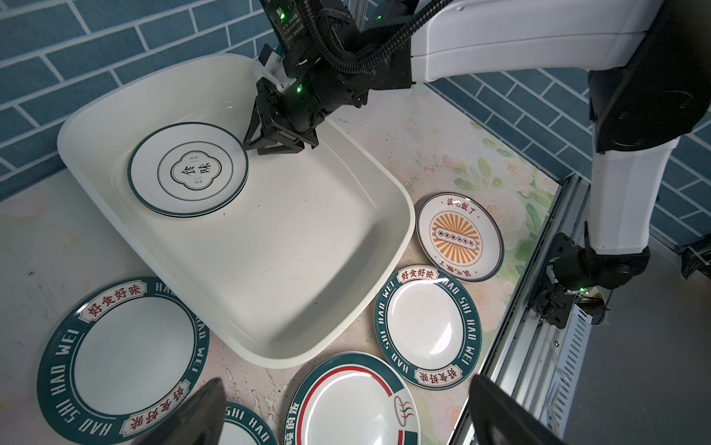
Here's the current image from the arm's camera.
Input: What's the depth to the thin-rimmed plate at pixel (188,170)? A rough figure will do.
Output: 42cm.
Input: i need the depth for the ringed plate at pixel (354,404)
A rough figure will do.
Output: 35cm.
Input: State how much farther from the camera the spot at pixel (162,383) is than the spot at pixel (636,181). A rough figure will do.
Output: 6cm.
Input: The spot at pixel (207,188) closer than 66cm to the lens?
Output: Yes.
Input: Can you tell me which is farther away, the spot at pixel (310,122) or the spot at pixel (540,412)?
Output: The spot at pixel (540,412).
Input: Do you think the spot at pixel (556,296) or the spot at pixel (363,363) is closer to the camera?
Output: The spot at pixel (363,363).
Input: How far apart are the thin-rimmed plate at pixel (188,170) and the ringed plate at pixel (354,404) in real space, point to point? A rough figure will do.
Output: 44cm.
